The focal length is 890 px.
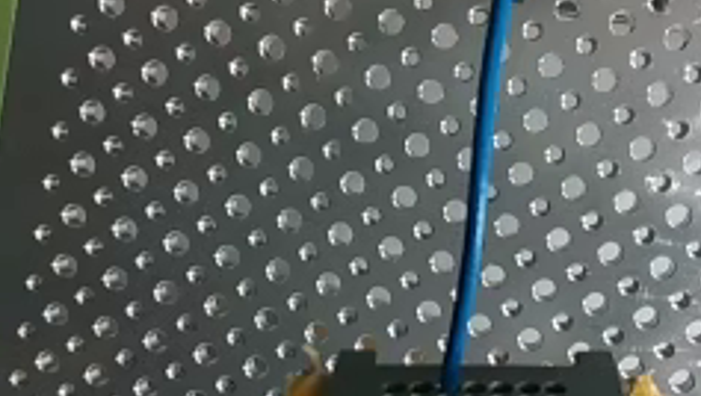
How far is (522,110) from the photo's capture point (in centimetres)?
32.3

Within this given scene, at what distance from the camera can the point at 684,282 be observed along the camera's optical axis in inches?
12.52

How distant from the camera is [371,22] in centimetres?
33.0

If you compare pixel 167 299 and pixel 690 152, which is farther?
pixel 167 299

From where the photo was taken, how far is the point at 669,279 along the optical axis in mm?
319

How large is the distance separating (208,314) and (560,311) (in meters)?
0.136

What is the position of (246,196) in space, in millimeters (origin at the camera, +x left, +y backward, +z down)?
(39, -344, 0)

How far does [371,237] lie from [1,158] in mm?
142

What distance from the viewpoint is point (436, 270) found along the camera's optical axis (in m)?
0.334

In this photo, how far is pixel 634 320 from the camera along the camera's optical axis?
0.323m

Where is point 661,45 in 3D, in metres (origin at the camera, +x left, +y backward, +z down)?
(-0.110, -0.312, -0.054)

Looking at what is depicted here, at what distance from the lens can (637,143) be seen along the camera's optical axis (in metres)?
0.318

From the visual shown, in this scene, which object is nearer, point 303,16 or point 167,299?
point 303,16

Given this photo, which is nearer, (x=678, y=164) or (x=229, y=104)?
(x=678, y=164)

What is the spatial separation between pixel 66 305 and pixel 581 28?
0.222 meters

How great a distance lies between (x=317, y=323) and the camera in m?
0.345

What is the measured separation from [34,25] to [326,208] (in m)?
0.125
